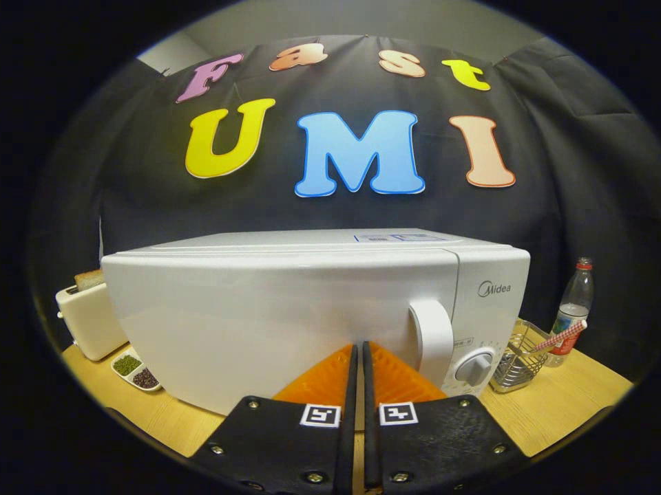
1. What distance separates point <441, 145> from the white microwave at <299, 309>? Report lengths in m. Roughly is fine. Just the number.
0.61
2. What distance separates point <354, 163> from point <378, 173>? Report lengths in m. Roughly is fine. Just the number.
0.07
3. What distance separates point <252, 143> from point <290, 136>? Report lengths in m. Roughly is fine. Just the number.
0.11
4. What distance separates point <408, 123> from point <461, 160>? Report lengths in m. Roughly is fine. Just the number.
0.19
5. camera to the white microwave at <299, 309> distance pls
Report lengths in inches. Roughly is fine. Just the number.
5
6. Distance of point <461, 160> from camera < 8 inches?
No
